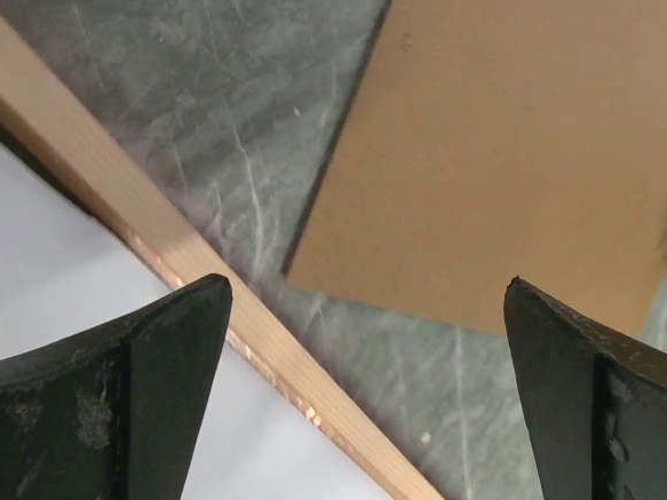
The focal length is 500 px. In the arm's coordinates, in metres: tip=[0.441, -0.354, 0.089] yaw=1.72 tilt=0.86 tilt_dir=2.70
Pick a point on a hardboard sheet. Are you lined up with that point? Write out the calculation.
Hardboard sheet: at (558, 60)
Where the gripper would land, going straight down: (278, 240)
Error right in the image ~ 0.159 m
Error up in the image ~ 0.084 m
Image right, in the arm's axes = (cos(yaw), sin(yaw)) = (cos(1.72), sin(1.72)) = (-0.149, 0.989)
Image up, in the arm's axes = (-sin(yaw), cos(yaw)) = (-0.989, -0.149)
Move = error right * image right + error up * image up = 0.159 * (-0.149, 0.989) + 0.084 * (-0.989, -0.149) = (-0.107, 0.145) m
Target = tip + move = (0.441, -0.354) + (-0.107, 0.145) = (0.334, -0.209) m
Distance to move = sqrt((-0.107)**2 + 0.145**2) = 0.180 m
Lined up (within 0.02 m)? 0.180 >= 0.02, so no
